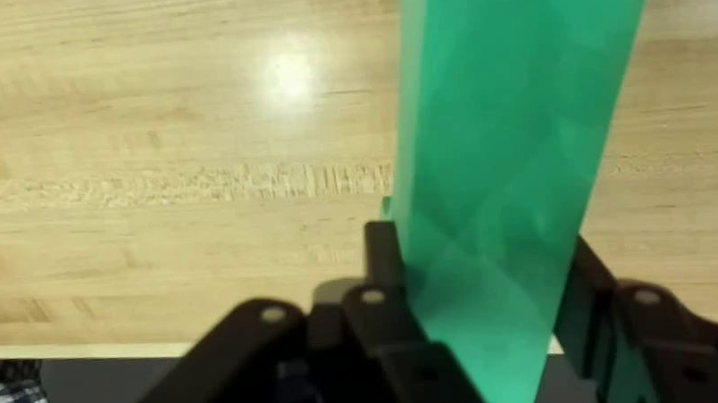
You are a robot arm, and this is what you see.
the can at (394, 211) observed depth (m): Not in view.
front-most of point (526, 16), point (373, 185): point (526, 16)
